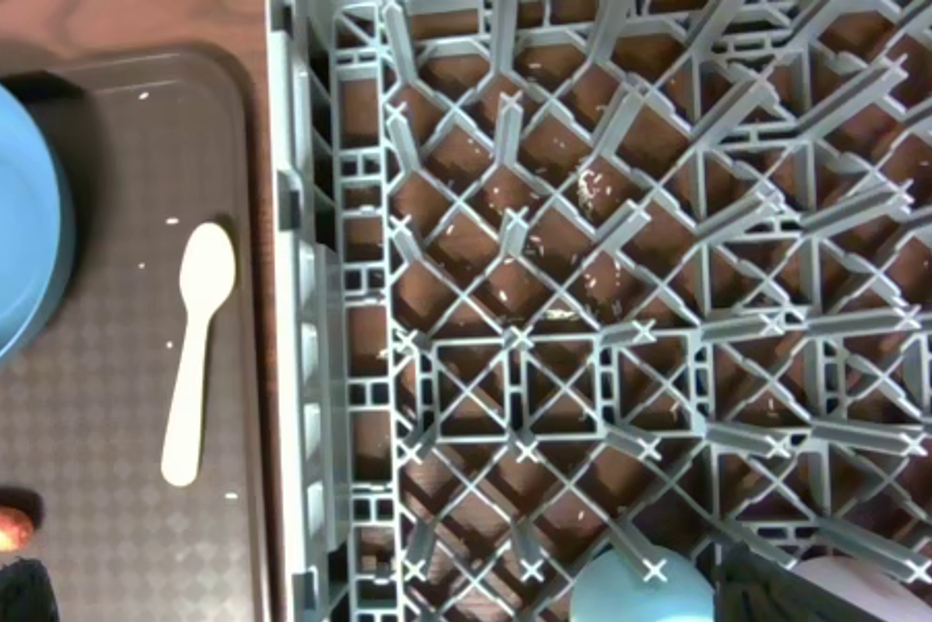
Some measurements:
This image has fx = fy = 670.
If a loop walks image rows from top to bottom, which of the light-blue cup located at x=641, y=620 or the spoon located at x=209, y=257 does it hit last? the light-blue cup
If crop_x is updated from the light-blue cup located at x=641, y=620's center x to the spoon located at x=209, y=257's center x, does the crop move toward the right or left? left
Which way, left or right in the image, would the spoon located at x=209, y=257 be shoved if the light-blue cup located at x=641, y=620 were pushed straight into it? left
